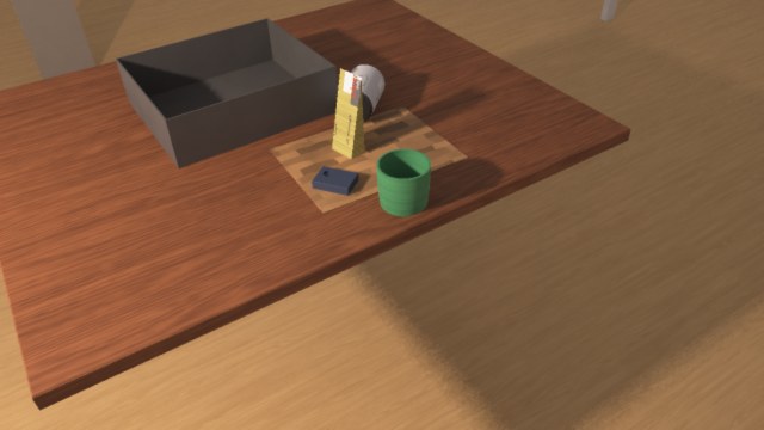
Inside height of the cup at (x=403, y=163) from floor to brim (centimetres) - 7.1 cm
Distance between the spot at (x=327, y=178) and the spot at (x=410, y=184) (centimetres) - 16.6 cm
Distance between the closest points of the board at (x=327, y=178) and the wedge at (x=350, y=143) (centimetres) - 5.3 cm
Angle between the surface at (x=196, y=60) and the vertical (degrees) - 0 degrees
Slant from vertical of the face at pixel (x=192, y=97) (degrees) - 90 degrees
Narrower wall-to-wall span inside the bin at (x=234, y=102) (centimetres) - 28.4 cm
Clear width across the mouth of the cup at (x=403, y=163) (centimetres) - 7.7 cm
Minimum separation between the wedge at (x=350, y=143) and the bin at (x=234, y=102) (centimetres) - 10.0 cm
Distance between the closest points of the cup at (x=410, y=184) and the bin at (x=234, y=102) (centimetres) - 26.4 cm
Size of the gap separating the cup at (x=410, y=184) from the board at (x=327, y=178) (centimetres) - 5.0 cm
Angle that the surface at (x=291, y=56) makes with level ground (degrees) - 90 degrees
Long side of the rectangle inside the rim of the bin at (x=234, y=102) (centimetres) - 32.6 cm
